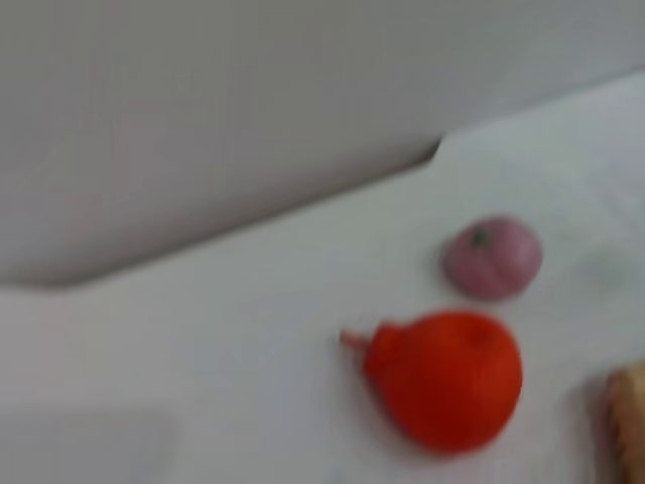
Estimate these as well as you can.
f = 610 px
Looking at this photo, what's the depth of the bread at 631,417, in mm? From where the picture was taken, the bread at 631,417 is about 382mm away.
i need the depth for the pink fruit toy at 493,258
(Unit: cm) The range from the camera to the pink fruit toy at 493,258 is 42.3cm.
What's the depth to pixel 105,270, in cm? Pixel 105,270 lies at roughly 40.7cm from the camera.
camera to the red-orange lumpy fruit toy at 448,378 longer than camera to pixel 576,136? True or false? False.
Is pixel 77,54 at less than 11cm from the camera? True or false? False.
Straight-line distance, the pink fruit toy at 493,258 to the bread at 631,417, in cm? The vector from the pink fruit toy at 493,258 to the bread at 631,417 has a length of 12.8cm.
